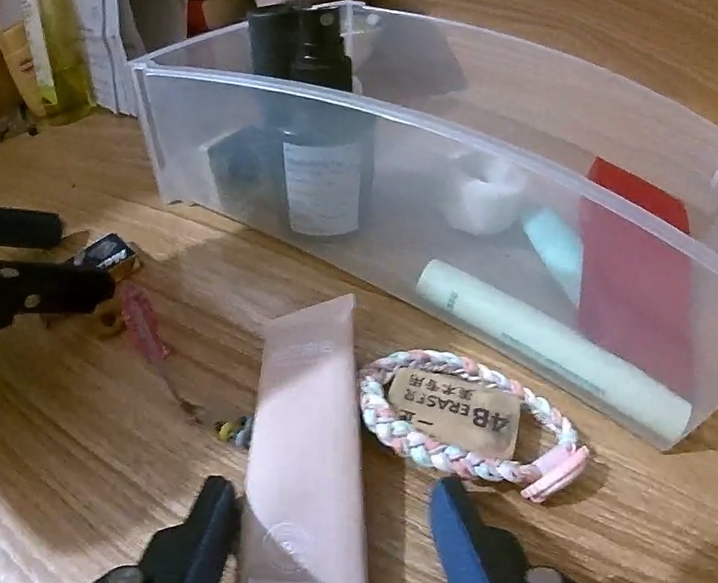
The z-distance from the camera to point (174, 139) is 190 millimetres.
Point (102, 250) appears at a camera distance of 183 millimetres.
The distance of point (351, 142) from point (174, 139) is about 96 millimetres.
In this image, the depth of point (679, 558) is roughly 103 millimetres.
